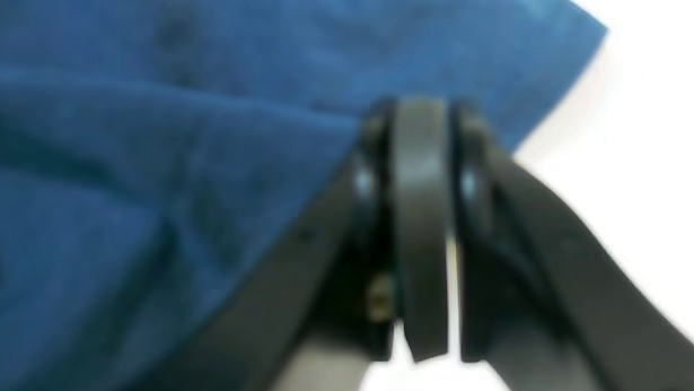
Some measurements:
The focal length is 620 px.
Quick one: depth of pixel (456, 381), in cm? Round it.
17

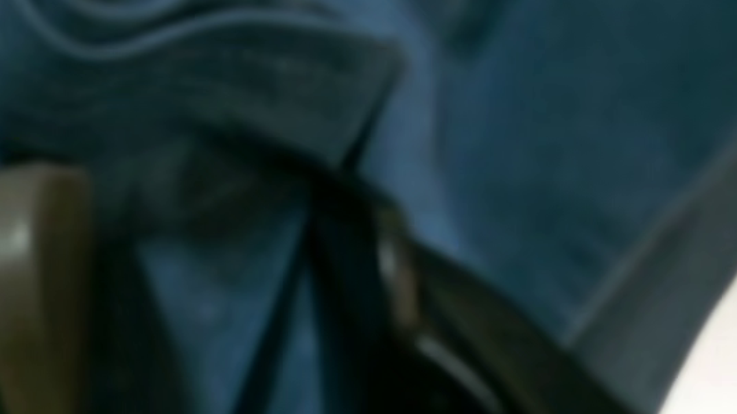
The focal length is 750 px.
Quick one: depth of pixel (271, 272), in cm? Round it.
10

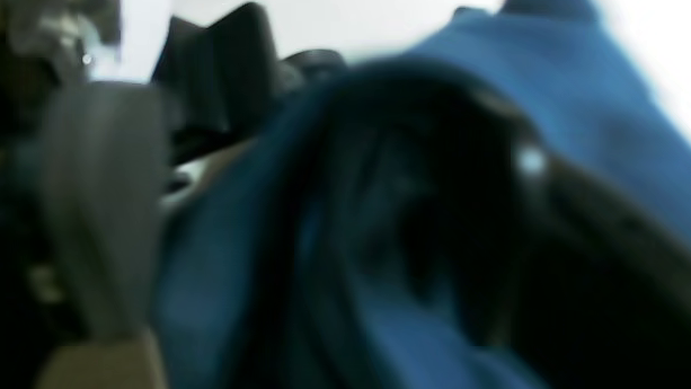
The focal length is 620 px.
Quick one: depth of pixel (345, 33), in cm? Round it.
23

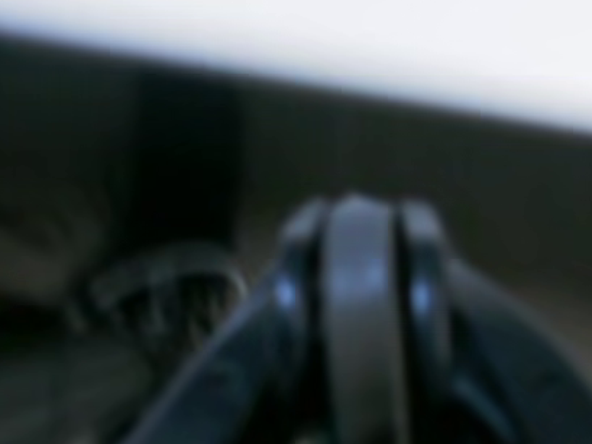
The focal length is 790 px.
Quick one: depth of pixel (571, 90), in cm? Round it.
16

